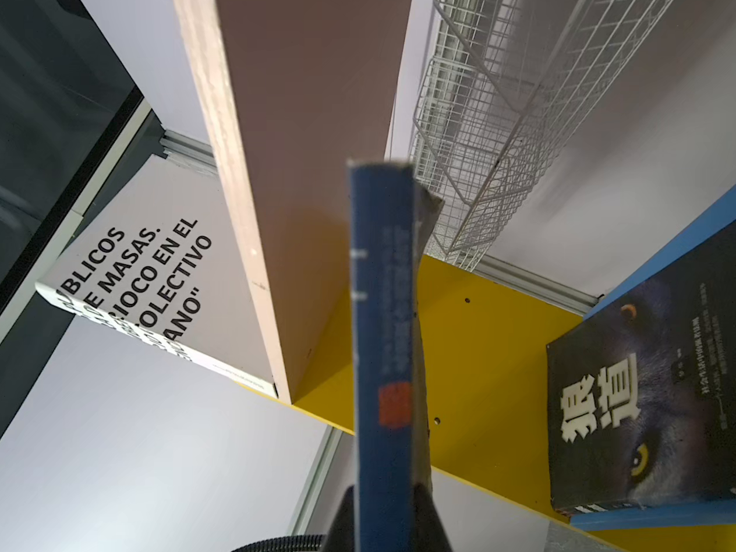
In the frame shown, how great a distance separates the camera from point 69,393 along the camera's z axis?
73.8 cm

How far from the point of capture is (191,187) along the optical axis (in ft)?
1.30

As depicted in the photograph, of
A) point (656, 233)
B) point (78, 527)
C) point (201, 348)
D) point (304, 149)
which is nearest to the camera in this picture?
point (304, 149)

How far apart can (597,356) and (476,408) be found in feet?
0.37

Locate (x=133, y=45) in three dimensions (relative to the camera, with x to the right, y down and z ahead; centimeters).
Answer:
(-38.2, -35.2, 65.9)

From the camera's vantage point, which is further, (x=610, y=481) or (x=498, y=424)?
(x=498, y=424)

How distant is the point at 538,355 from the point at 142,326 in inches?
14.59

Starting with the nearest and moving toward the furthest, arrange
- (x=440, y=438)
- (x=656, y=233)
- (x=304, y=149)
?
(x=304, y=149), (x=440, y=438), (x=656, y=233)

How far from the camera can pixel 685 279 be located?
25.9cm

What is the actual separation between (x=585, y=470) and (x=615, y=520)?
3.5cm

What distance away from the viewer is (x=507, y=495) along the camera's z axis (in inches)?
12.97

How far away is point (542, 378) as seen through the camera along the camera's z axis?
387 mm

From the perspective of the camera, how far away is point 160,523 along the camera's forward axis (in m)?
0.66

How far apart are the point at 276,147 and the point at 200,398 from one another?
696mm

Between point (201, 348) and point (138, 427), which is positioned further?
point (138, 427)

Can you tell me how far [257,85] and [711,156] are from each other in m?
0.51

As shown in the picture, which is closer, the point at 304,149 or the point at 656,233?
the point at 304,149

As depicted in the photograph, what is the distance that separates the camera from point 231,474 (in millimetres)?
687

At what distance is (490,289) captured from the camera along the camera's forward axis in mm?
433

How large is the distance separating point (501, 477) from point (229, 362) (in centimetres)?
24.9

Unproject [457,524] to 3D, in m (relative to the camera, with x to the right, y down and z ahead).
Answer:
(0.152, 0.392, 0.646)

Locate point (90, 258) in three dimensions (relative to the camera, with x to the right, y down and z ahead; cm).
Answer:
(-24.1, -1.4, 35.1)

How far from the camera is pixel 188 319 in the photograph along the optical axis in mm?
334
